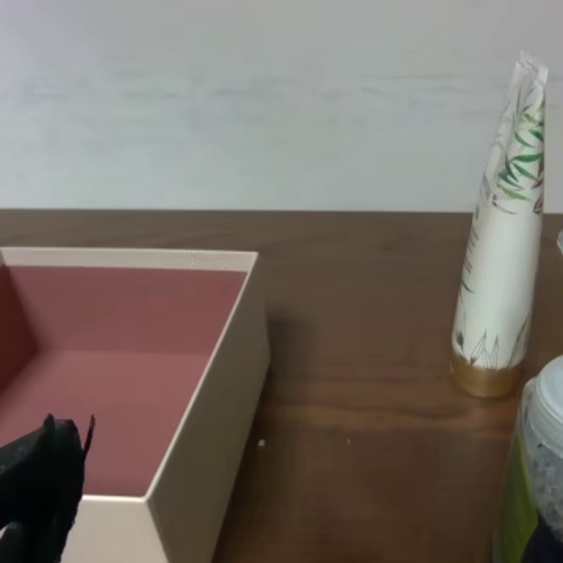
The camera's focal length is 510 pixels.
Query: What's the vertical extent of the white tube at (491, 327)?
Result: roughly 20.0 centimeters
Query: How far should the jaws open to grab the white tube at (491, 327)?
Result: roughly 3.7 centimeters
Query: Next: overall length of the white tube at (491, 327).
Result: roughly 20.4 centimeters
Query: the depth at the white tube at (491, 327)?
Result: roughly 31.1 centimeters
